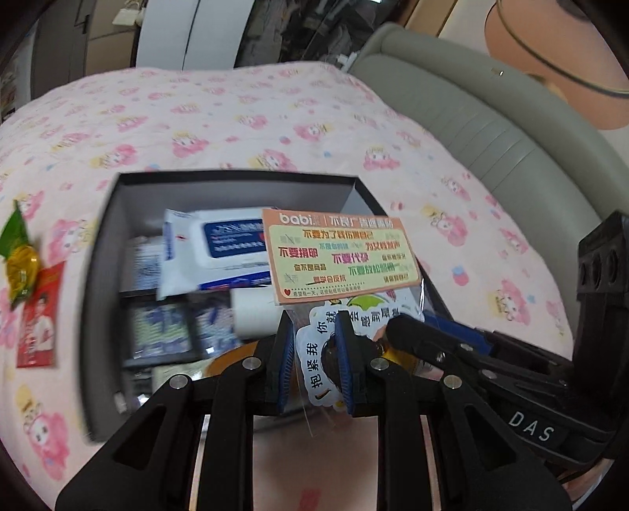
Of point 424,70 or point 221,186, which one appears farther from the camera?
point 424,70

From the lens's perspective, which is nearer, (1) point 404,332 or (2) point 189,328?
(1) point 404,332

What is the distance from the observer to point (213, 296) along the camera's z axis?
0.21 metres

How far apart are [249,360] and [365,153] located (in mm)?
513

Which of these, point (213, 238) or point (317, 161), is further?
point (317, 161)

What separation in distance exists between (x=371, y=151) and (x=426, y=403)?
53.4cm

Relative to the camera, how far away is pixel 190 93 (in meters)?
0.57

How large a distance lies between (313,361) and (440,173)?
1.874 ft

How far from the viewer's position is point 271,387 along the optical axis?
69mm

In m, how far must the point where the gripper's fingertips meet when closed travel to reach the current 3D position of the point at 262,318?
0.06

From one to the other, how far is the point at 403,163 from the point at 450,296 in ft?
1.10

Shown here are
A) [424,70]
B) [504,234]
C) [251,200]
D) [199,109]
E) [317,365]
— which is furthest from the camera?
[424,70]

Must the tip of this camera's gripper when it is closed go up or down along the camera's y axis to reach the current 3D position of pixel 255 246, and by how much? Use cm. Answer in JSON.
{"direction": "up", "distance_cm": 4.4}

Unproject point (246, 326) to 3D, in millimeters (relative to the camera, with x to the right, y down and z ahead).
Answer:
(-50, 53, 172)

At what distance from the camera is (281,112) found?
0.59 metres

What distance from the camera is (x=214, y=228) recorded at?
22.0 cm

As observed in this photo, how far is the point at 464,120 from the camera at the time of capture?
0.57 meters

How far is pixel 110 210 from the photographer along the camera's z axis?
6.33 inches

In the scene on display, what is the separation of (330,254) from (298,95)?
778mm

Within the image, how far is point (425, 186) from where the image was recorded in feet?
1.49

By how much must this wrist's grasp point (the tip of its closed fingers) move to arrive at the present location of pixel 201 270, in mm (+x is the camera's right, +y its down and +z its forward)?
(-93, -22, 57)

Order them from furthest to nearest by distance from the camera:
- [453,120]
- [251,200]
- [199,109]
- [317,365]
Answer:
1. [453,120]
2. [199,109]
3. [251,200]
4. [317,365]

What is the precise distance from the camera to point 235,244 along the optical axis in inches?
8.58

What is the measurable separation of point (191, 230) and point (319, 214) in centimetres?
13.7

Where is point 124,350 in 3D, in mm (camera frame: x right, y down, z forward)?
(-152, 77, 139)

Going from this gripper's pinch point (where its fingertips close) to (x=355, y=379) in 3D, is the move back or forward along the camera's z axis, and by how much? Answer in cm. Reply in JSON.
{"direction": "back", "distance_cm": 6.0}

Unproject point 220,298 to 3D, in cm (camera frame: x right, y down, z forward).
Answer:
(-8.7, 4.0, 21.3)
